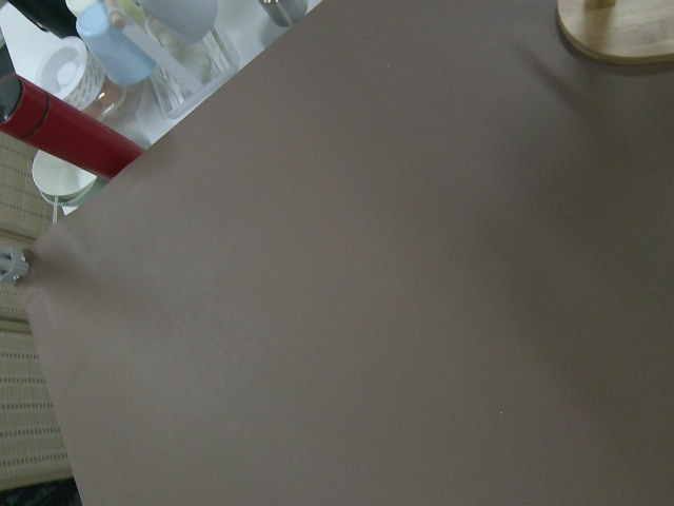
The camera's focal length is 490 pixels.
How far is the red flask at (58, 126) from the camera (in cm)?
55.5
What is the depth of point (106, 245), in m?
0.568
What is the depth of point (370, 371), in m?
0.419
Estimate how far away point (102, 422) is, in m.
0.510
